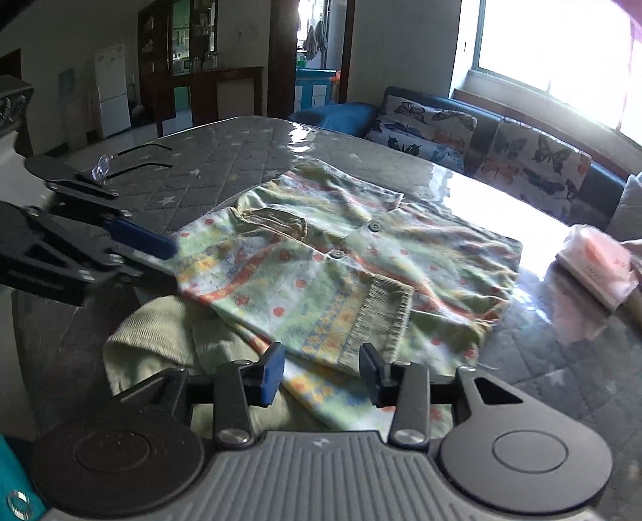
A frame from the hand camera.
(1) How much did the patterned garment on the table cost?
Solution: Can't tell from the photo.
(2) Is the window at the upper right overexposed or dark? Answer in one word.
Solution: Overexposed
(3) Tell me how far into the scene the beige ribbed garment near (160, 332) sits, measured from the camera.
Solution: 17.5 cm
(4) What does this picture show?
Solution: Black gripper jaws with blue parts are in front of a colourful patterned garment and a beige cloth on a shiny covered table, with a blue sofa and a bright window behind.
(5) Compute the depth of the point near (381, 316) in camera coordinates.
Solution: 22.1 cm
